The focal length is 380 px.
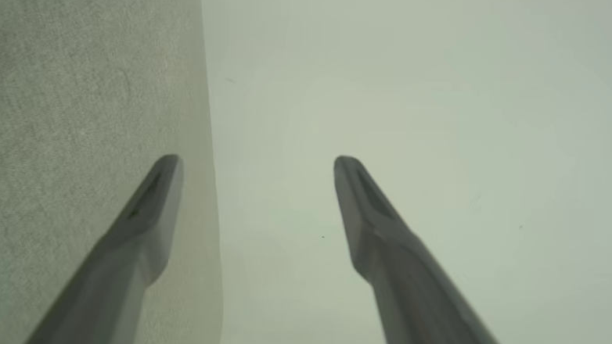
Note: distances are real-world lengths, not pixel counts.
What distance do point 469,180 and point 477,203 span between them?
0.173 feet

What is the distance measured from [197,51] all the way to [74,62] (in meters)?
0.218

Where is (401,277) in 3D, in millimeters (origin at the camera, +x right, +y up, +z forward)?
(20, -22, 83)

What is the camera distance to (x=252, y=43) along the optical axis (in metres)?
0.579

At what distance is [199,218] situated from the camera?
16.63 inches

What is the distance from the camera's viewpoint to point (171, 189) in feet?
0.307

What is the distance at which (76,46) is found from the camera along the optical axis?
0.510 ft

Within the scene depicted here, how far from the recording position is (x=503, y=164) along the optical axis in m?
0.674

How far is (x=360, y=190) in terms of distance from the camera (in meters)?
0.101

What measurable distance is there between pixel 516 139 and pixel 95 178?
2.123 ft

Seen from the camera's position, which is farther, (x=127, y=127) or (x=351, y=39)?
(x=351, y=39)

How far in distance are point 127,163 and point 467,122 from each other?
0.560m

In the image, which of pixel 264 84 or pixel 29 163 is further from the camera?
pixel 264 84

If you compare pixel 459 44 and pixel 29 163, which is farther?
pixel 459 44

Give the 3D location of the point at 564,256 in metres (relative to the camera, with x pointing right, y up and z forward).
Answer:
(0.468, -0.154, 0.760)

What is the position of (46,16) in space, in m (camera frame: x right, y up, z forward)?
(-0.105, 0.063, 0.134)

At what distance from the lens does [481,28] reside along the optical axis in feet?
1.856

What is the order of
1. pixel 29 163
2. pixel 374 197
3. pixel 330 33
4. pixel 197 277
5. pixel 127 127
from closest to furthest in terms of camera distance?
1. pixel 374 197
2. pixel 29 163
3. pixel 127 127
4. pixel 197 277
5. pixel 330 33

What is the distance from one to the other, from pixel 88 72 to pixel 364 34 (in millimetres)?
475

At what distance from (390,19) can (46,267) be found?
542 millimetres

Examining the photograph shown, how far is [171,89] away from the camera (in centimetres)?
28.2

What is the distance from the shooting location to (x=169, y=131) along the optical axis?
28.0cm

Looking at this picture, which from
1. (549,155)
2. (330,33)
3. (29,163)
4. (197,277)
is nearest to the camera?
(29,163)
